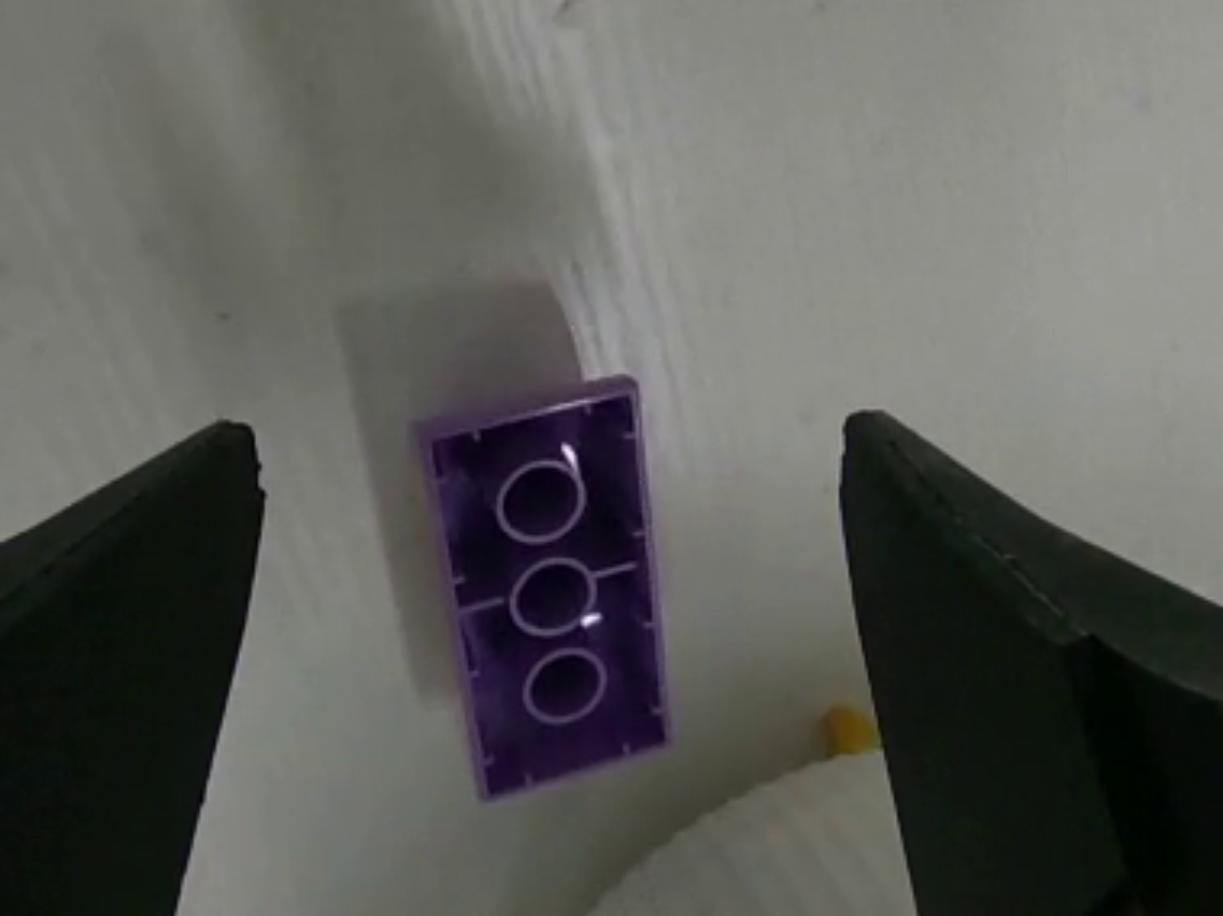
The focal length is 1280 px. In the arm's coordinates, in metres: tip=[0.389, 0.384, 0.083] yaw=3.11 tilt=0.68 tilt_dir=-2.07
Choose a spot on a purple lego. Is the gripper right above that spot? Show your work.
Purple lego: pixel (534, 482)
Where the gripper would land: (442, 320)
Error right in the image ≈ 0.009 m
Error up in the image ≈ -0.020 m
Image right, in the arm's axes = (cos(yaw), sin(yaw)) = (cos(3.11), sin(3.11)) = (-1.000, 0.032)
Image up, in the arm's axes = (-sin(yaw), cos(yaw)) = (-0.032, -1.000)
Move = error right × image right + error up × image up = 0.009 × (-1.000, 0.032) + (-0.020) × (-0.032, -1.000) = (-0.008, 0.020) m
Target = tip + move = (0.389, 0.384) + (-0.008, 0.020) = (0.381, 0.404) m
Length of the move = √((-0.008)² + 0.020²) = 0.022 m
Lined up (within 0.02 m)? 0.022 ≥ 0.02, so no
